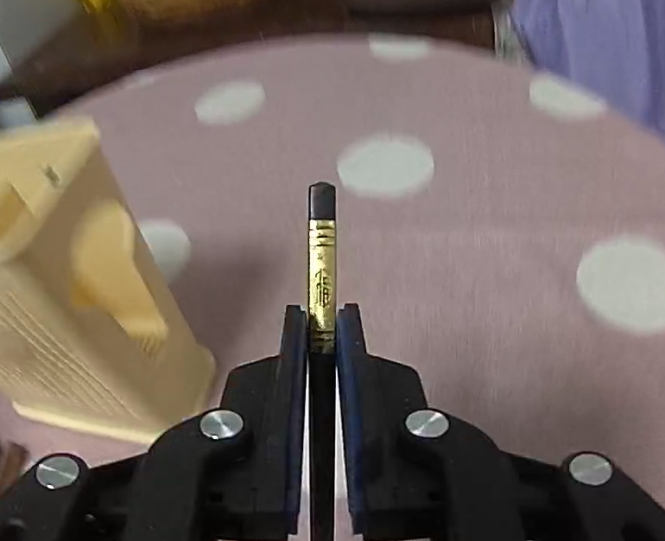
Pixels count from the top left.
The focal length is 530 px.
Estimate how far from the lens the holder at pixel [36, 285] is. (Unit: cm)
16 cm
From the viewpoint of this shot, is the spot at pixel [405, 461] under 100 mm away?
yes
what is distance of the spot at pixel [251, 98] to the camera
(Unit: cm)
49 cm
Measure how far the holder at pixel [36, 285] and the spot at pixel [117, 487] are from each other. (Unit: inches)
5 in
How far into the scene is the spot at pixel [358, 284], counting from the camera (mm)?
315 mm
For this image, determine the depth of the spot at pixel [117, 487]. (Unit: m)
0.07 m
